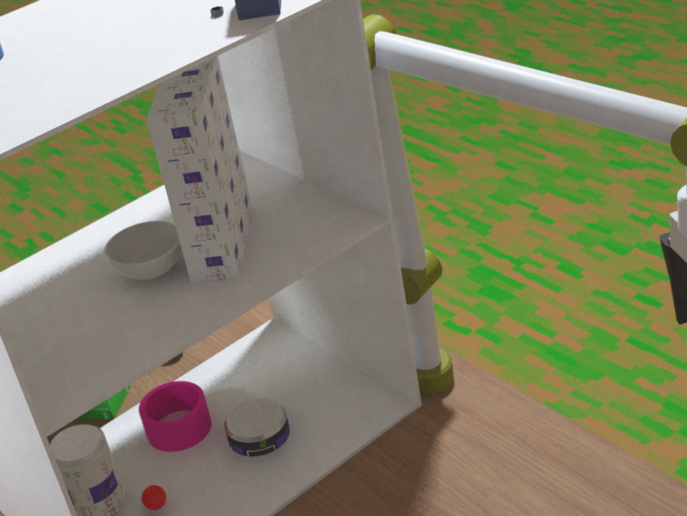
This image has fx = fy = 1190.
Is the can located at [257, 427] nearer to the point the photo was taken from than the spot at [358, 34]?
no

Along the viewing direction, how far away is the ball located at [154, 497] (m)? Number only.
1.51

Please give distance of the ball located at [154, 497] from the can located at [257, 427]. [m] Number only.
0.16

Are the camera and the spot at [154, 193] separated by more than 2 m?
no

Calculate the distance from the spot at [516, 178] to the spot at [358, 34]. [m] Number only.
2.46

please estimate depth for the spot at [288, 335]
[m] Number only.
1.79

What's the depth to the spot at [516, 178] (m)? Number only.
3.72

